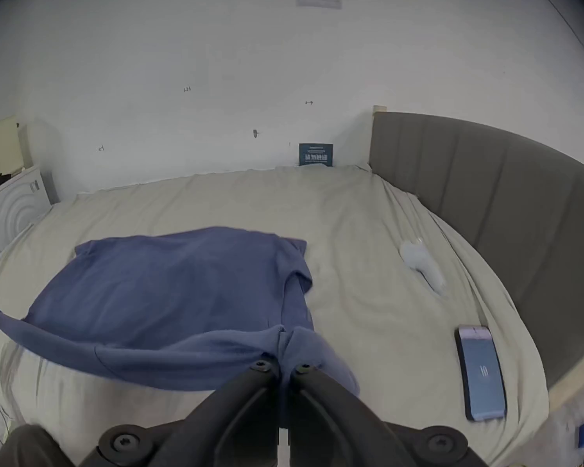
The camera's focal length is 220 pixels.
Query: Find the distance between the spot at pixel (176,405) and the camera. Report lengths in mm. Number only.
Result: 190
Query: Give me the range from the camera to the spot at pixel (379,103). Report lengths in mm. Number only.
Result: 1014
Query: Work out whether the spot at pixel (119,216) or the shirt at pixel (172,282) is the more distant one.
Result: spot at pixel (119,216)
